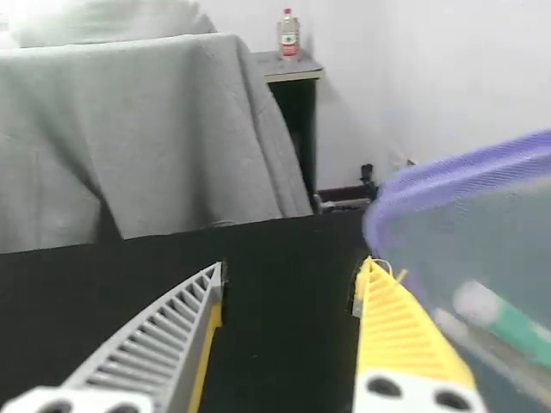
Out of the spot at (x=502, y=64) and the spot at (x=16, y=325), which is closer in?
the spot at (x=16, y=325)
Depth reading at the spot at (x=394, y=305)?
10.4 centimeters
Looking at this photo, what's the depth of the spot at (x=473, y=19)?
100.6 centimeters
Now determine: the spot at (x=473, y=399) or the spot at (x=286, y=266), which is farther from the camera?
the spot at (x=286, y=266)
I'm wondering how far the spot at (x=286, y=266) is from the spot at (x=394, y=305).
38.3 centimeters
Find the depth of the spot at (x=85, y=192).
65.7 centimeters
